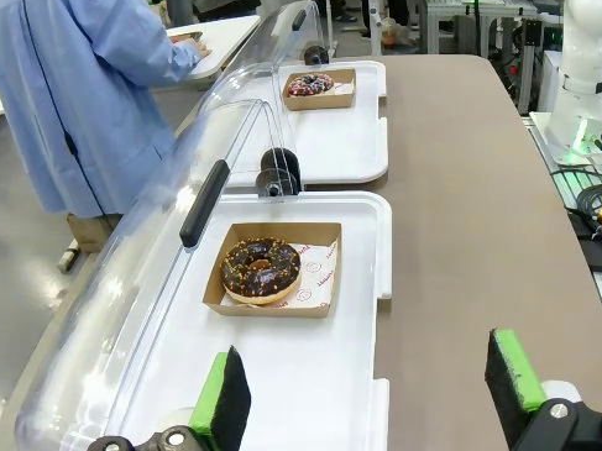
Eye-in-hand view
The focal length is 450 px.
- How much further away from here is pixel (x=25, y=215) than pixel (x=449, y=84) (m)?
= 1.399
- i need the depth for pixel (x=553, y=244)
(in m)
= 0.511
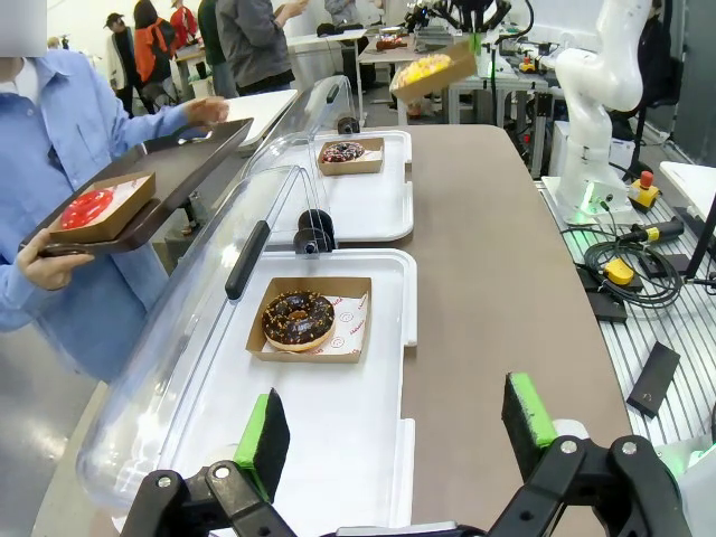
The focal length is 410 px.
- i need the depth for pixel (x=500, y=163)
(in m)
= 0.841
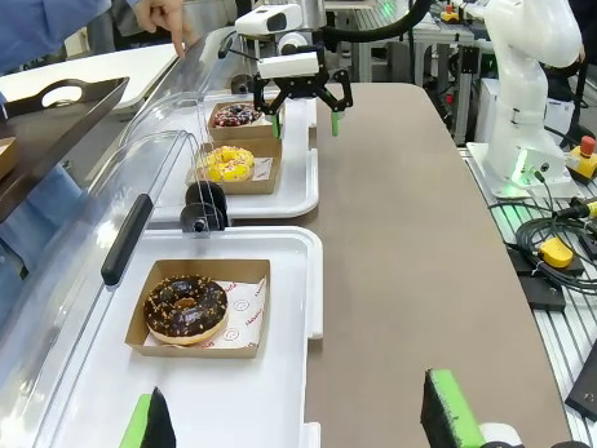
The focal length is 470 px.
- i need the depth for the dark sprinkled donut at (x=235, y=115)
(in m)
= 0.877
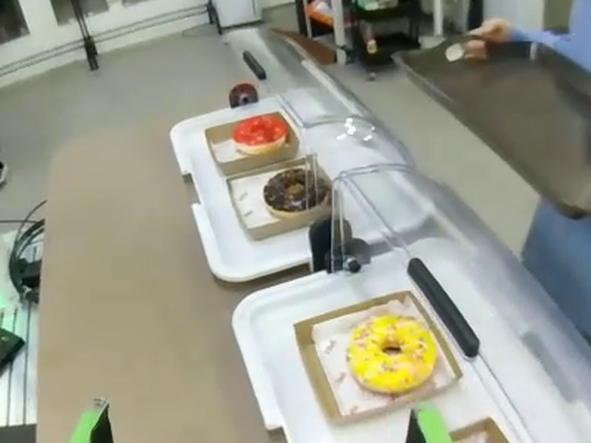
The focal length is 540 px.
- i need the depth for the yellow donut at (x=392, y=352)
(in m)
= 0.567
